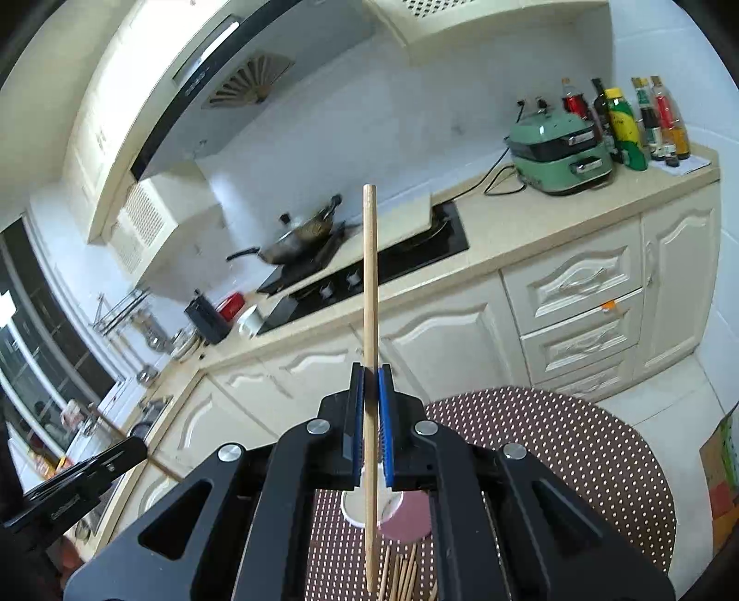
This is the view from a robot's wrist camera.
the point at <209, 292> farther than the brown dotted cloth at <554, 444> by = 1.32 meters
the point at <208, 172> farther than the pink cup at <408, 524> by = 0.89 meters
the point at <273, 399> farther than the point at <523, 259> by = 0.52 meters
